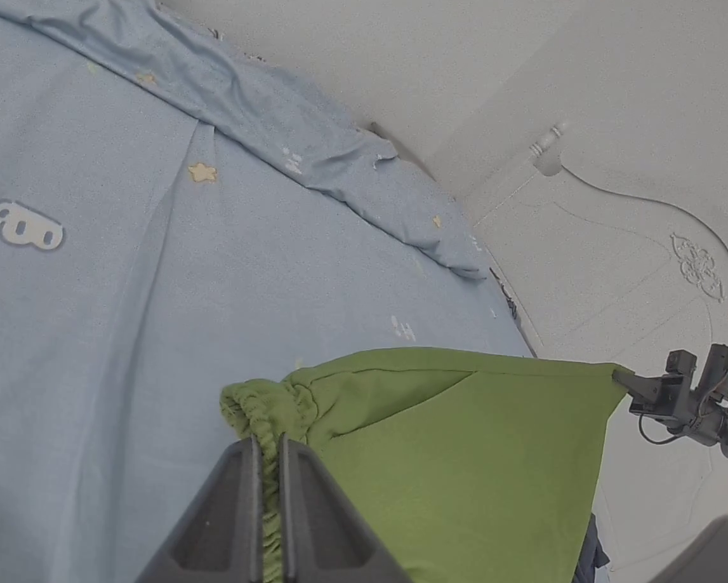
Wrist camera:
<question>Estimate the camera's range to the surface at (185,116).</question>
<answer>334 millimeters from the camera.</answer>
<question>Estimate the camera's range to the surface at (40,181).</question>
<answer>147 millimeters from the camera.</answer>
<question>Estimate the camera's range to the surface at (40,25).</question>
<answer>195 millimeters from the camera.</answer>
